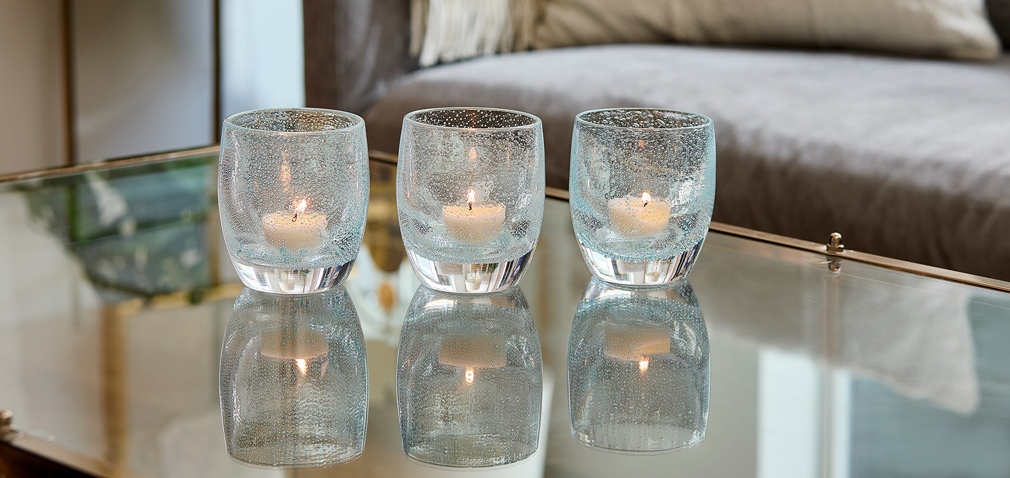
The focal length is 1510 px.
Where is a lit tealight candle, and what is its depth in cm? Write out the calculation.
Pixel: (295, 228)
Edges: (262, 228), (325, 226)
Apparent span = √((325 - 262)² + (228 - 226)²) = 63 px
Real span ≈ 3.3 cm
Depth = focal length · real span / apparent span = 1510 · 3.3 / 63 = 79.1 cm
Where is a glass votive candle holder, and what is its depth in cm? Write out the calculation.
Pixel: (292, 197)
Edges: (290, 292), (294, 108)
Apparent span = √((294 - 290)² + (292 - 108)²) = 184 px
Real span ≈ 9.6 cm
Depth = focal length · real span / apparent span = 1510 · 9.6 / 184 = 78.8 cm
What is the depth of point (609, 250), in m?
0.83
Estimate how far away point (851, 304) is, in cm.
84.1
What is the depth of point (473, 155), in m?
0.78
